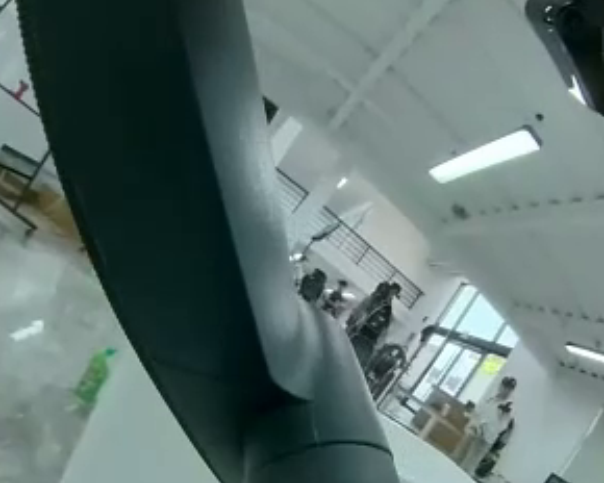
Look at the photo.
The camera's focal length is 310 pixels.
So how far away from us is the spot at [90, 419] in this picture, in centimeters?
About 46.4 centimeters.
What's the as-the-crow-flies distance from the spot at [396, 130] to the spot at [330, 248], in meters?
It's about 2.248 meters.
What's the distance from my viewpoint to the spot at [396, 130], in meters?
Roughly 3.413 meters from the viewpoint.
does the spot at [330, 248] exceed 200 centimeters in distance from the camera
yes
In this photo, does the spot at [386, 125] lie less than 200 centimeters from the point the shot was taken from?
no
